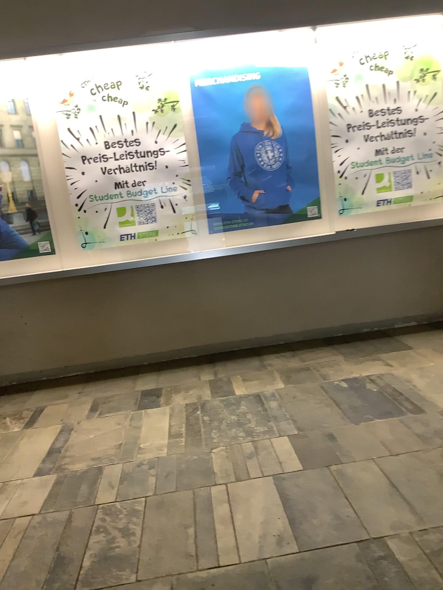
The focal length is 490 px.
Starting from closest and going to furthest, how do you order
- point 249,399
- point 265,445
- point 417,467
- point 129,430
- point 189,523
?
point 189,523, point 417,467, point 265,445, point 129,430, point 249,399

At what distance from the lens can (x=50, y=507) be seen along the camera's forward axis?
188cm

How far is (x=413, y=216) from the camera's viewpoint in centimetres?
356

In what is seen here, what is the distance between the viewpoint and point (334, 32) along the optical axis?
3359mm

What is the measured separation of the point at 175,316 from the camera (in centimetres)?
364

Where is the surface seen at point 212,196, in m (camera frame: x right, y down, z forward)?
(-0.06, -0.66, 3.49)

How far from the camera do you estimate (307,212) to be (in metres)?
3.57

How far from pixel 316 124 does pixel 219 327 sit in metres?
1.62

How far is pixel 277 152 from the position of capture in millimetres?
3490

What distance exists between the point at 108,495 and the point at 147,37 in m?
2.79

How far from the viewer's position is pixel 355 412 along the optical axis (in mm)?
2363

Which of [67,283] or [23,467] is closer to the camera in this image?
[23,467]

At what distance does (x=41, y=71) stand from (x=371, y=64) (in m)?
2.26

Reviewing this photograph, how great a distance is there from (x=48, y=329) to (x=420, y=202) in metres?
2.87

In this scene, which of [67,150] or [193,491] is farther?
[67,150]

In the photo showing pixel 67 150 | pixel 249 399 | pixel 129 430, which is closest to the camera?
pixel 129 430

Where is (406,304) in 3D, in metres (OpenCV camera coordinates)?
(1.43, 0.12, 3.78)

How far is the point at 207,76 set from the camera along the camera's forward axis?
11.0ft

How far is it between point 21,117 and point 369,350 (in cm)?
282

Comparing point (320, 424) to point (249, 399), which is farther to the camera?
point (249, 399)

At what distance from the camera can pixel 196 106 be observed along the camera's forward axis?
11.1 ft

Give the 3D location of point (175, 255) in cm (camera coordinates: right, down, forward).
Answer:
(-32, -23, 344)

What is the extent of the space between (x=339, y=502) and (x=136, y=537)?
2.28 feet
